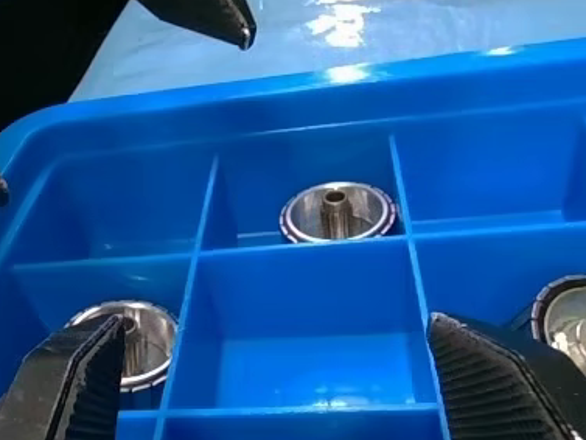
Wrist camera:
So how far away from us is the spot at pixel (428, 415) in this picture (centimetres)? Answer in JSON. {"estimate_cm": 12.4}
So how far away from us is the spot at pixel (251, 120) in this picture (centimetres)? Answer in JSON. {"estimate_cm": 19.2}
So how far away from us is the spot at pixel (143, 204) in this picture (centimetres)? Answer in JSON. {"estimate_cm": 20.3}
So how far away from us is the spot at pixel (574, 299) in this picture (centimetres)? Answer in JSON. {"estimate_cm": 14.8}
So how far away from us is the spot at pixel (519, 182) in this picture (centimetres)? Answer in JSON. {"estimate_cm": 20.1}
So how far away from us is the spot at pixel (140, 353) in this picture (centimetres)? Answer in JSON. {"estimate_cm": 15.4}
